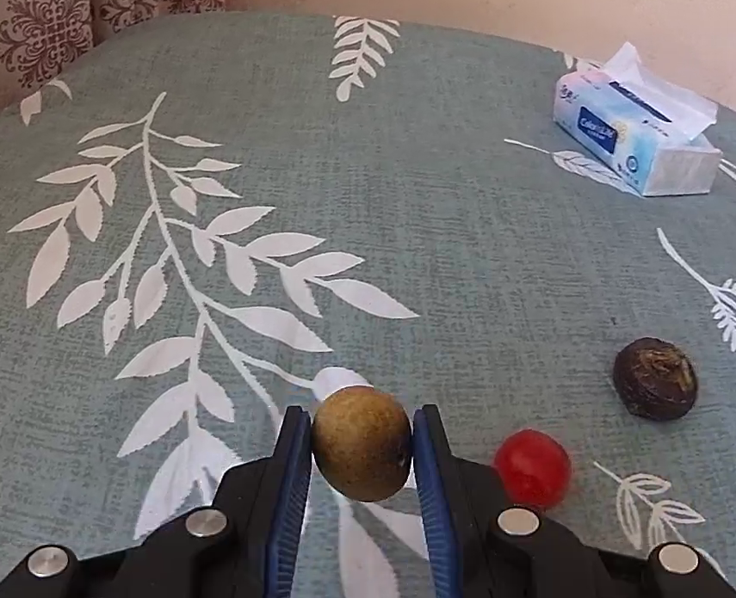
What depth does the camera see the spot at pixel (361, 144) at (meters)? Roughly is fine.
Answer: 0.34 m
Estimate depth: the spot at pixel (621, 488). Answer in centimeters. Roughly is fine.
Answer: 18 cm
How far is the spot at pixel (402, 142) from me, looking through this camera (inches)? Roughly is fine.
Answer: 14 in
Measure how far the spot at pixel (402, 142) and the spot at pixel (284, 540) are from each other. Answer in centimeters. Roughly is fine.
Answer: 30 cm
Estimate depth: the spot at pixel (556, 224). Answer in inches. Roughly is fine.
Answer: 12 in
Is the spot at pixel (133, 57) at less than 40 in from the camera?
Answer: yes
